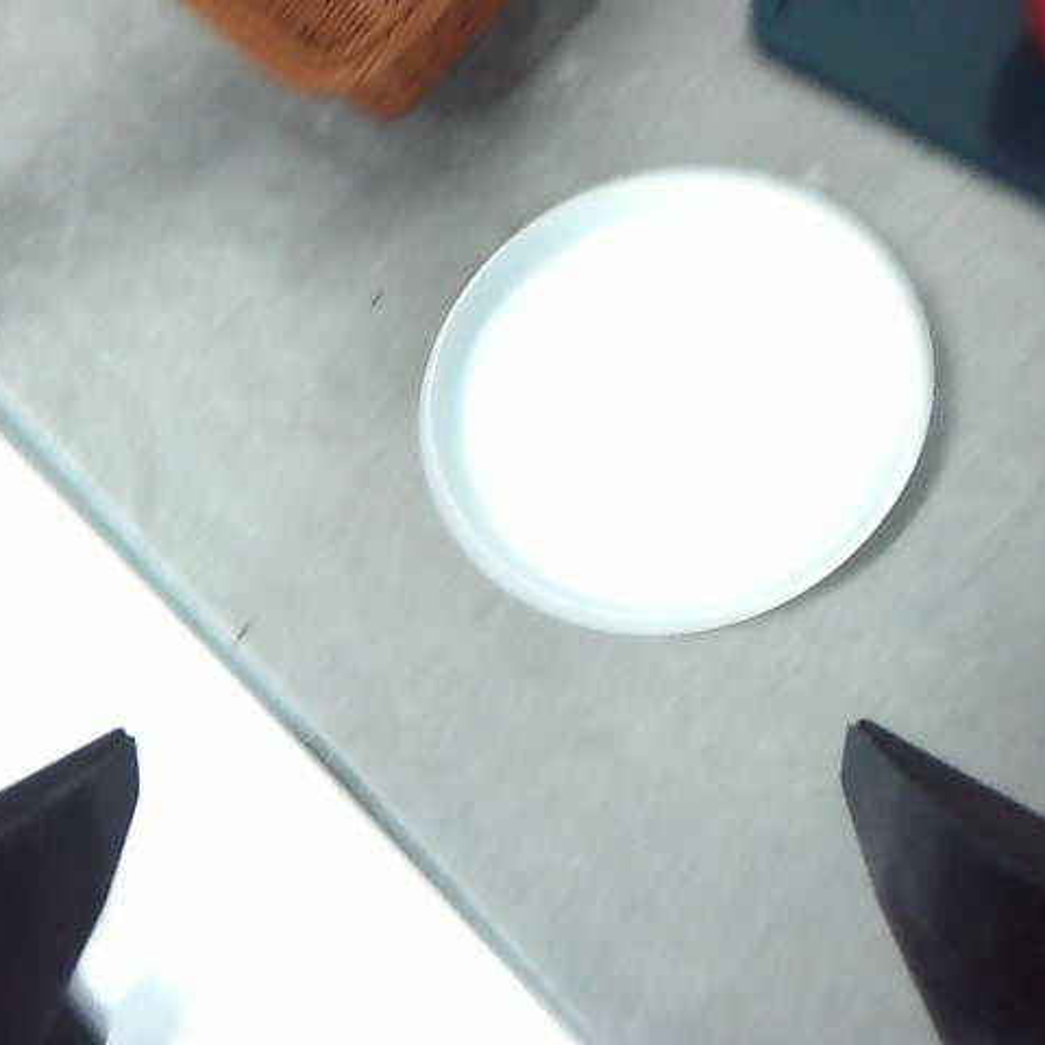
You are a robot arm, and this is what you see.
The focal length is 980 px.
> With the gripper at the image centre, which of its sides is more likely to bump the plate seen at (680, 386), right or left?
right
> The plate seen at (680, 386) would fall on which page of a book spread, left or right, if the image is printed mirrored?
left
